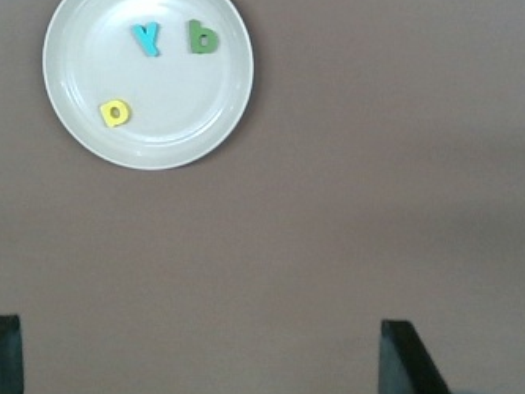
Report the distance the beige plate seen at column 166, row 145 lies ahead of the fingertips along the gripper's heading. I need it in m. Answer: About 0.438m
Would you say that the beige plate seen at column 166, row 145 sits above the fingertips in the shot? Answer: Yes
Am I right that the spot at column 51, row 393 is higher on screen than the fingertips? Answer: No
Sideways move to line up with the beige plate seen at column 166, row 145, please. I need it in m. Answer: 0.064m to the left
